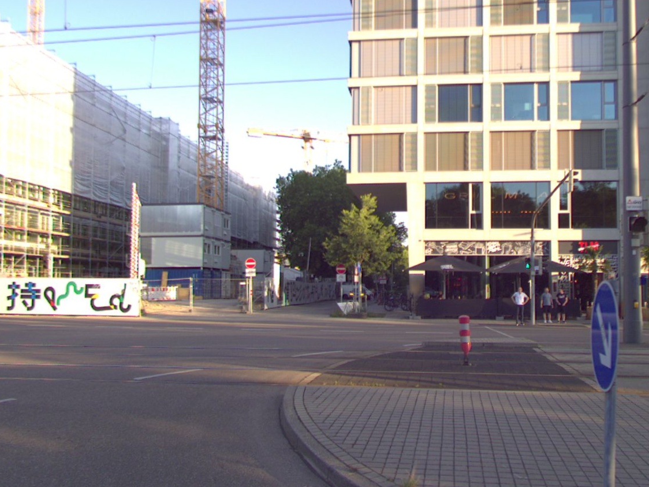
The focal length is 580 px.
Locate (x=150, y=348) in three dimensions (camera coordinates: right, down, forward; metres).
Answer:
(-4.00, 2.37, 13.74)

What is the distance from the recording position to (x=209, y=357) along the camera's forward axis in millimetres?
11673

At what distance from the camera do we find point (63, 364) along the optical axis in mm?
10787

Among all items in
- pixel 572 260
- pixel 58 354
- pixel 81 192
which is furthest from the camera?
pixel 81 192

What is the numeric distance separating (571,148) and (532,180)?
3.22m

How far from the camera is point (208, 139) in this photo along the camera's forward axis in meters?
64.1

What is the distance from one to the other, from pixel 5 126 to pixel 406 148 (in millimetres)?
32492

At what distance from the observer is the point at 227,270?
59257 mm

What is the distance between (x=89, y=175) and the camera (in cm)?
5937

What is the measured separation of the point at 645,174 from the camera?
34.5 meters

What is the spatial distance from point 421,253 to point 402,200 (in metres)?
8.54

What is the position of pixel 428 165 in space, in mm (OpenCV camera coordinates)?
(6805, -4906, 37179)

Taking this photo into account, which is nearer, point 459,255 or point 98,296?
point 98,296

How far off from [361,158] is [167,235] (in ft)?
75.9

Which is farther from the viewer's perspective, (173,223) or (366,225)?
(173,223)

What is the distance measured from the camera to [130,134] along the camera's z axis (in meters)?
67.4

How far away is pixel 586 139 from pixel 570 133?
3.52 feet

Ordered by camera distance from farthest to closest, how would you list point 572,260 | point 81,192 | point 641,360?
point 81,192, point 572,260, point 641,360

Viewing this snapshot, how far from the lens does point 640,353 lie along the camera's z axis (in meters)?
11.4

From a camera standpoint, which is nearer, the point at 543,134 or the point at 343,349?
the point at 343,349

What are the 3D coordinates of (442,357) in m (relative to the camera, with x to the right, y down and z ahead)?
(2.32, 2.18, 11.12)

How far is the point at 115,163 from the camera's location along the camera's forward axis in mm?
64268

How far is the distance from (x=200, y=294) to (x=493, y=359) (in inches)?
1733
